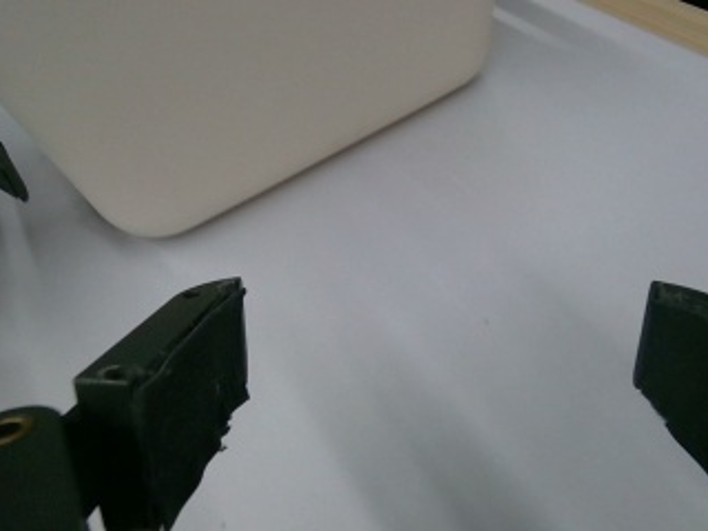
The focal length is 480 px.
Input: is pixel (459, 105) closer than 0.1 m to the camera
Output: nope
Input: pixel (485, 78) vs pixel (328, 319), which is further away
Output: pixel (485, 78)
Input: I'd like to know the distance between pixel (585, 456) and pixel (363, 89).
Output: 0.195 m
